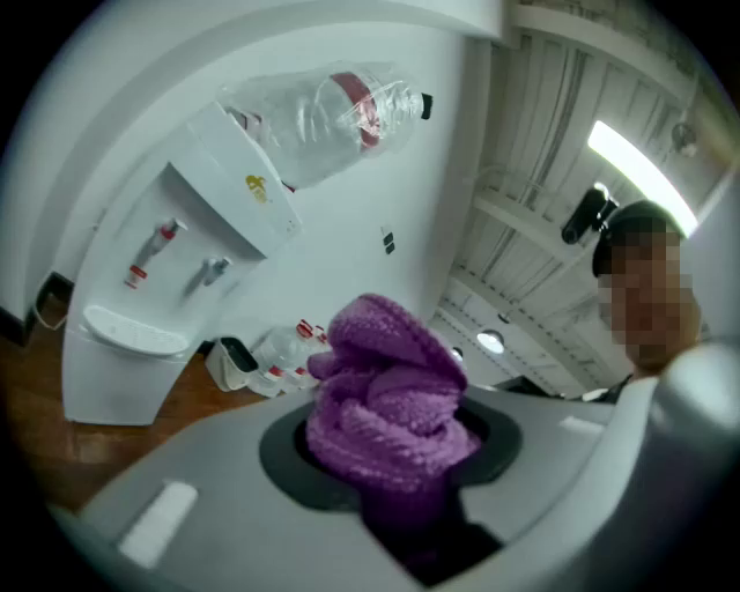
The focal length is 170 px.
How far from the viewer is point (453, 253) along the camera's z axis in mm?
2628

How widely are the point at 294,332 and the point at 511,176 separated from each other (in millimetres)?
2507

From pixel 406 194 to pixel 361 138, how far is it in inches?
36.71

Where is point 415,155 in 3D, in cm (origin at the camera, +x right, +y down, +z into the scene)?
(25.4, -88.9, 93.1)

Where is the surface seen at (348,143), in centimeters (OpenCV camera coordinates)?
(-5.7, -30.9, 29.1)

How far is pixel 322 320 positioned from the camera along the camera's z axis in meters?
1.32

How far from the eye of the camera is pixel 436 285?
10.174 feet

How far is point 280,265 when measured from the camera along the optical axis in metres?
0.79

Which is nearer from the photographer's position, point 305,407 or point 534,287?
point 305,407

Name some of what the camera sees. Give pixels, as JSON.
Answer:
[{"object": "cloth", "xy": [387, 405]}, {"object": "dispenser", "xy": [174, 289]}]

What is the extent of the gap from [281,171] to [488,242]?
2859 mm

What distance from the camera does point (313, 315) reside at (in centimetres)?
120.8

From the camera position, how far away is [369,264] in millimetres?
1320

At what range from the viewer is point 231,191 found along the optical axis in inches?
7.34

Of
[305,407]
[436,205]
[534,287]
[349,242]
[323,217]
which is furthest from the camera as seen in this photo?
[534,287]

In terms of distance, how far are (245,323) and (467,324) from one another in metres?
4.79

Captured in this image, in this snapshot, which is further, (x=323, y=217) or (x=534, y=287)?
(x=534, y=287)

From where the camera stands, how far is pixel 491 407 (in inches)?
2.37
